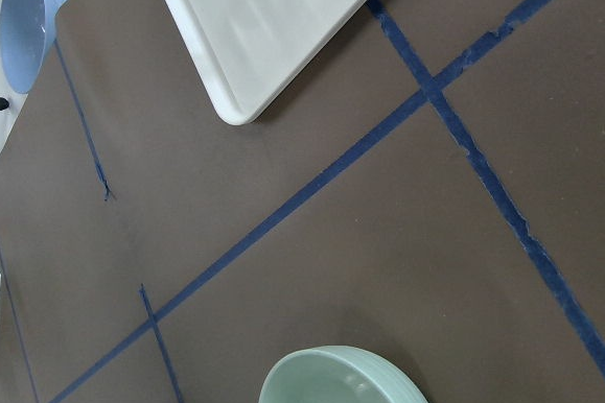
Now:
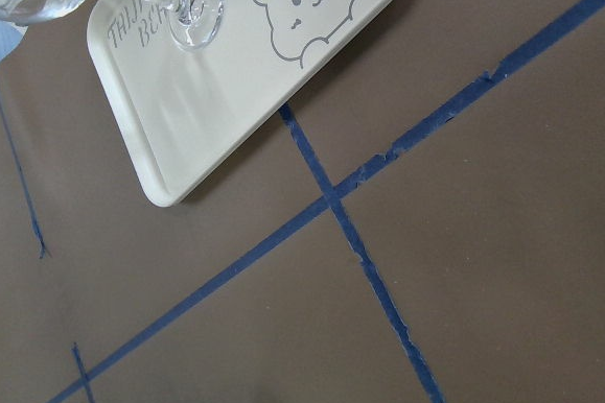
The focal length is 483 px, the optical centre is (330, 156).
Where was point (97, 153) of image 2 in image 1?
[163, 85]
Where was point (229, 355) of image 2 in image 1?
[311, 276]
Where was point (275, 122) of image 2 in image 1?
[362, 17]
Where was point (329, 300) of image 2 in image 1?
[429, 202]
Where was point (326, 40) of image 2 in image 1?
out of view
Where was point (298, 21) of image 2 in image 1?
out of view
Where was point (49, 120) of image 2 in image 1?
[111, 59]
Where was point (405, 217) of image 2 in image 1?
[523, 97]
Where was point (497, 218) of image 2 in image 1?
out of view
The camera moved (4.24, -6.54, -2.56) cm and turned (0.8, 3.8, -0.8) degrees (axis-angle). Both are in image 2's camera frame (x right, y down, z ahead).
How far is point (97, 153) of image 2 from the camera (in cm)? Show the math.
In image 1: (163, 85)
Lens distortion: small
Without the rotation = (163, 85) rotated by (-0.8, -3.8, 0.8) degrees = (128, 88)
Disparity in y = 88 − 153 = -65 px
Pixels from centre = 88 − 156 = -68 px
Depth = (focal length × move down − pixels from centre × move ahead) ÷ disparity = (483 × (-6.54) − (-68) × (-2.56)) ÷ (-65) = (-3158.82 − 174.08) ÷ (-65) = -3332.9 ÷ (-65) = 51.3 cm
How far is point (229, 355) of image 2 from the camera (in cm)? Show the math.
In image 1: (311, 276)
Lens distortion: small
Without the rotation = (311, 276) rotated by (-0.8, -3.8, 0.8) degrees = (277, 283)
Disparity in y = 283 − 355 = -72 px
Pixels from centre = 283 − 156 = 127 px
Depth = (focal length × move down − pixels from centre × move ahead) ÷ disparity = (483 × (-6.54) − 127 × (-2.56)) ÷ (-72) = (-3158.82 − (-325.12)) ÷ (-72) = -2833.7 ÷ (-72) = 39.4 cm
